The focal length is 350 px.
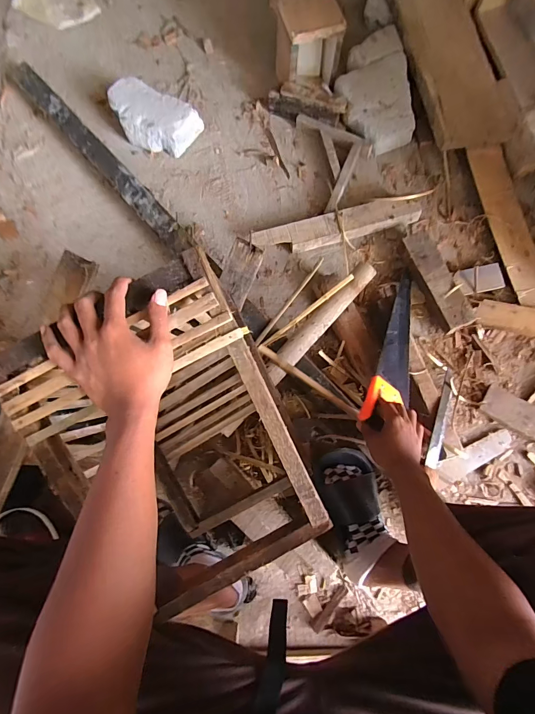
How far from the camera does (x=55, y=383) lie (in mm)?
423

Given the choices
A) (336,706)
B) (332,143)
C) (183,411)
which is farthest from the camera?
(332,143)

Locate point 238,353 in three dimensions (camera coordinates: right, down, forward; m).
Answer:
(-0.033, -0.002, 0.419)

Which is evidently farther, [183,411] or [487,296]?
[487,296]

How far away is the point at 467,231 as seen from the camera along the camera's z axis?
88.7cm

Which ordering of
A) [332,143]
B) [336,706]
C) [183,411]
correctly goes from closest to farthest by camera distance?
[336,706] < [183,411] < [332,143]

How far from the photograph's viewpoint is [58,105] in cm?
96.2

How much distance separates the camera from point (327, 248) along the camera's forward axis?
2.912 ft

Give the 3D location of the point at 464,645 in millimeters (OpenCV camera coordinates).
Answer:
(193, 283, 314)

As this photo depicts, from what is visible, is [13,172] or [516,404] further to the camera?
[13,172]

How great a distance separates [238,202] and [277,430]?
0.693 metres

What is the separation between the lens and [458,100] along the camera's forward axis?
924 mm

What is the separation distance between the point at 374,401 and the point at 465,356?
0.987ft

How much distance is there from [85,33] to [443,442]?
4.532 feet

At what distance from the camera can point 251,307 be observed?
767 mm

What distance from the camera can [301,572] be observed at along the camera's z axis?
0.685 m

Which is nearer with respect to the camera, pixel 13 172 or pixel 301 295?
pixel 301 295

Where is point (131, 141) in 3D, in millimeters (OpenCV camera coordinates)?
(-338, -528, 954)

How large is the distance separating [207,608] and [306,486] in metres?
0.337

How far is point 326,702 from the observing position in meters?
0.341

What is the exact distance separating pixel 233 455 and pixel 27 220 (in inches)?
30.24

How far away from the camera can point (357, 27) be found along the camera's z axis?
44.24 inches

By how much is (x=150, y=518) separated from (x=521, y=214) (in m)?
1.041
